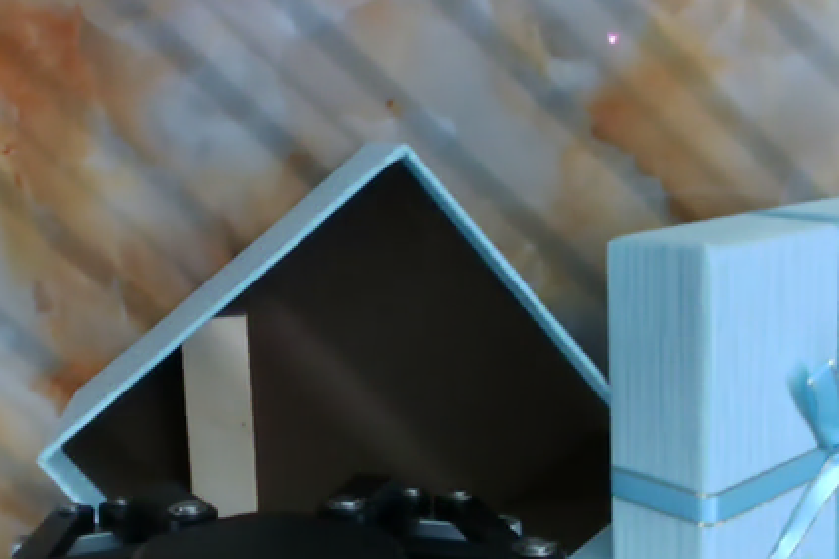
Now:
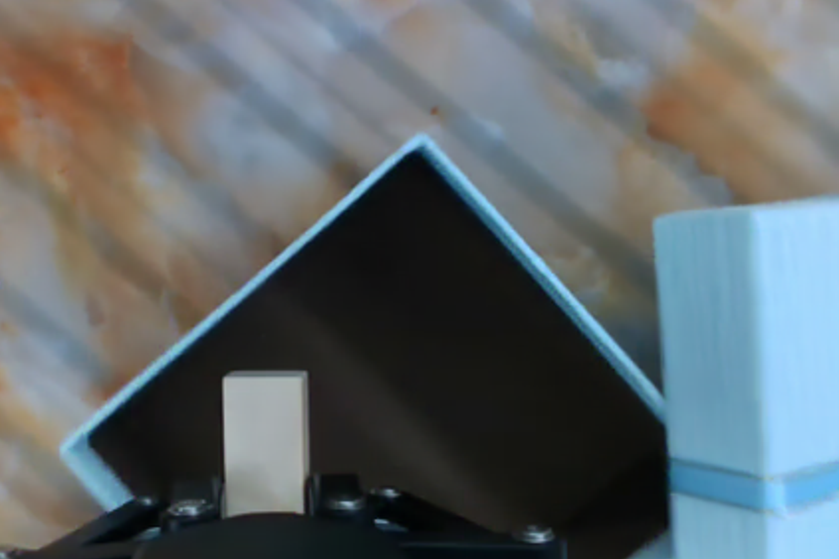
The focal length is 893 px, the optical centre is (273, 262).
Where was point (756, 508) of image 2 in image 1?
[692, 520]
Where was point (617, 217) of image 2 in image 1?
[559, 213]
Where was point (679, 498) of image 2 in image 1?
[621, 503]
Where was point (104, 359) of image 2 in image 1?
[52, 347]
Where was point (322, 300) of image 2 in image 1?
[275, 289]
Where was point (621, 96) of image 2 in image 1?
[571, 96]
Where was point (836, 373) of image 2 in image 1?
[764, 388]
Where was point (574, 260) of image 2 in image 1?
[518, 254]
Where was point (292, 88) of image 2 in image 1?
[250, 74]
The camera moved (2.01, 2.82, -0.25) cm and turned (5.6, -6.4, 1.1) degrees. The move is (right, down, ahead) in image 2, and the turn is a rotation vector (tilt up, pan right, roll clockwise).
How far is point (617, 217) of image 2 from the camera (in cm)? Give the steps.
In image 1: (559, 213)
Lens distortion: small
Without the rotation = (559, 213) rotated by (-5.6, 6.4, -1.1) degrees = (673, 294)
Disparity in y = 294 − 217 = 77 px
Pixels from centre = 294 − 262 = 32 px
Depth = (focal length × move down − pixels from centre × move ahead) / disparity = (893 × 2.82 − 32 × (-0.25)) / 77 = (2518.26 − (-8)) / 77 = 2526.26 / 77 = 32.8 cm
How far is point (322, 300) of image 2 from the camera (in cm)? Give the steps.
In image 1: (275, 289)
Lens distortion: small
Without the rotation = (275, 289) rotated by (-5.6, 6.4, -1.1) degrees = (377, 376)
Disparity in y = 376 − 300 = 76 px
Pixels from centre = 376 − 262 = 114 px
Depth = (focal length × move down − pixels from centre × move ahead) / disparity = (893 × 2.82 − 114 × (-0.25)) / 76 = (2518.26 − (-28.5)) / 76 = 2546.76 / 76 = 33.5 cm
